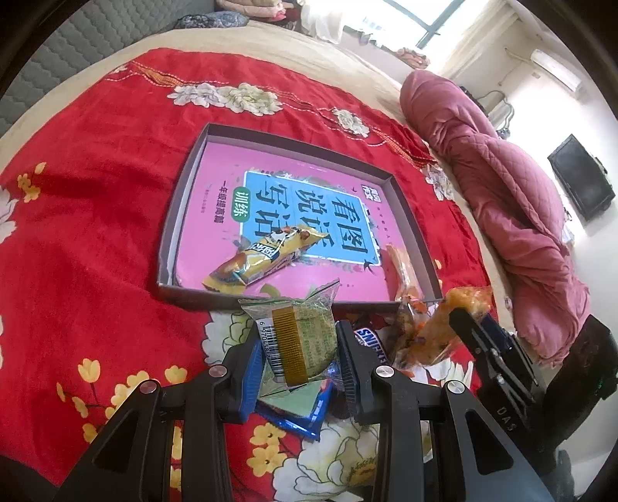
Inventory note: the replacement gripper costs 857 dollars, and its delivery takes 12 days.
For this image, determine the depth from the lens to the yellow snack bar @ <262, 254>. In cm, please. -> It's roughly 18.9cm from the lens.
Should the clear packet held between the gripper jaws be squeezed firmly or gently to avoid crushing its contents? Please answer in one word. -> Gently
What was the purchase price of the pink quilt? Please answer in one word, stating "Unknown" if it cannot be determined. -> Unknown
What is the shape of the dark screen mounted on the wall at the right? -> Flat and rectangular
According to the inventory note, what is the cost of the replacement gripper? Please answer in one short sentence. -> The replacement gripper costs 857 dollars.
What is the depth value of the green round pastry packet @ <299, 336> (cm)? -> About 10.0cm.
